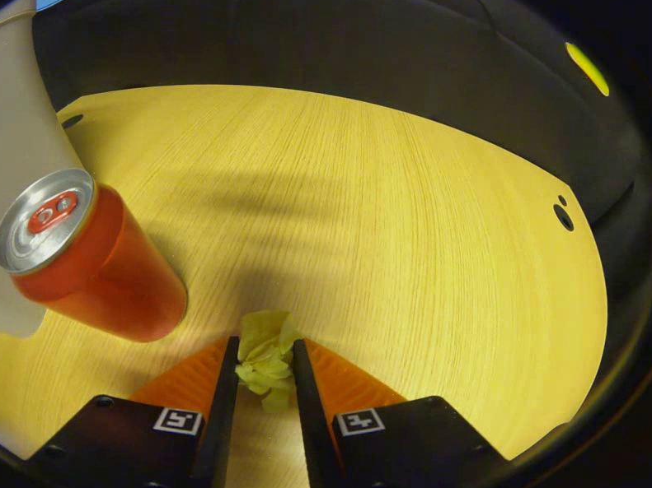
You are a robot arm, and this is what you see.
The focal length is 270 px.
| the point at (305, 417) vs the point at (460, 267) nearer | the point at (305, 417) |
| camera depth of the point at (255, 223) | 21 centimeters |
| d(the point at (373, 235), the point at (305, 417)) | 17 centimeters |
